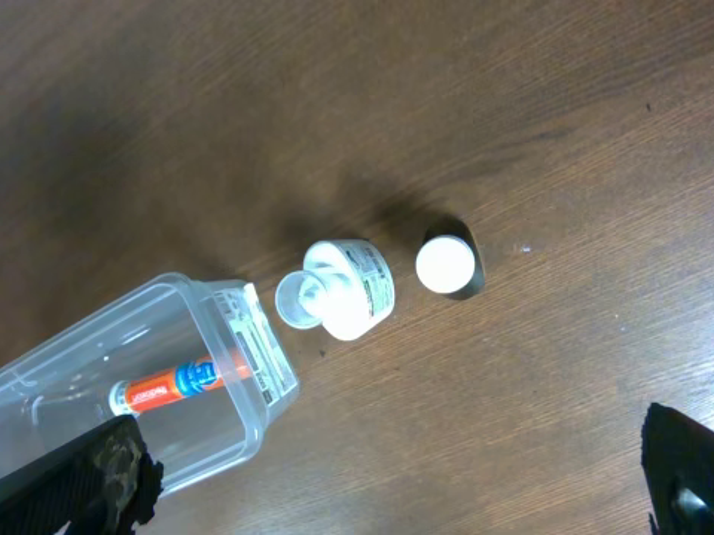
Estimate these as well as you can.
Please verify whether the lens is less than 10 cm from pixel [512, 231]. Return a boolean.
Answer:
false
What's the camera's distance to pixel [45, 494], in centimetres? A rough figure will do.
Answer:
7 cm
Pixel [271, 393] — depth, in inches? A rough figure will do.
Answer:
14 in
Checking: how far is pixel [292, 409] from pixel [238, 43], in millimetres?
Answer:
306 mm
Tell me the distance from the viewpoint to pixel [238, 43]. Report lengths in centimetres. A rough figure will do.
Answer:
40 cm
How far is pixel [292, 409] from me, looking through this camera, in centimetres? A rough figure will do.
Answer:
41 cm
